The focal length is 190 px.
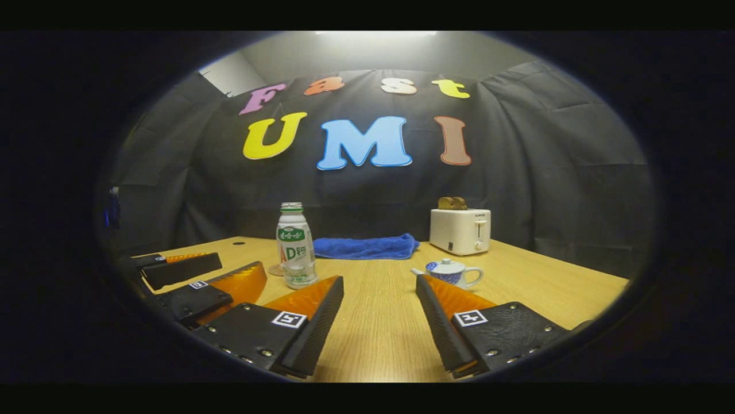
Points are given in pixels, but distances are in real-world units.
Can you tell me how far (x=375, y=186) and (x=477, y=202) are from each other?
1.432 ft

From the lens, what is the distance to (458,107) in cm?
71.1

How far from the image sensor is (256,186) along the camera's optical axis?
0.66 m

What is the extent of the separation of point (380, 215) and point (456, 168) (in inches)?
15.08

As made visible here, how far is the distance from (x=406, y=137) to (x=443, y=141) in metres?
0.16

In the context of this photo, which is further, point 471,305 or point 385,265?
point 385,265

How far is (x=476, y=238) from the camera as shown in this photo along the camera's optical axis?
45.6 centimetres

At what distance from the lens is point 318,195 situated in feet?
2.18

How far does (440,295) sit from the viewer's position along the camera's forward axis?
10.5cm

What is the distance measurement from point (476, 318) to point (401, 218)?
2.031 feet

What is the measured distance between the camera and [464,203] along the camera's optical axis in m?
0.54

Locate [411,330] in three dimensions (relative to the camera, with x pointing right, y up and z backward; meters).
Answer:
(0.054, -0.169, -0.182)

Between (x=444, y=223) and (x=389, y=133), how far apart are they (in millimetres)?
453

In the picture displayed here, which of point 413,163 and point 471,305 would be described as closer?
point 471,305

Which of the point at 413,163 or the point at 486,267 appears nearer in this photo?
the point at 486,267

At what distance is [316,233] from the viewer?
683 millimetres

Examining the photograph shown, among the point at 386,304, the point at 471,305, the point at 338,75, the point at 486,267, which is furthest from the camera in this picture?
the point at 338,75

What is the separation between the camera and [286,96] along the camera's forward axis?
0.75 m

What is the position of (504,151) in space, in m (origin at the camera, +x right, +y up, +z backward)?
(0.631, 0.317, -0.641)

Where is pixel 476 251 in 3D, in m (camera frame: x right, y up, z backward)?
(0.315, -0.132, -0.459)

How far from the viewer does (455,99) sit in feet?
2.38

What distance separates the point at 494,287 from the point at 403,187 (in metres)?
0.50

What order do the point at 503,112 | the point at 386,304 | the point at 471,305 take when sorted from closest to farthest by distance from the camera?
the point at 471,305 < the point at 386,304 < the point at 503,112
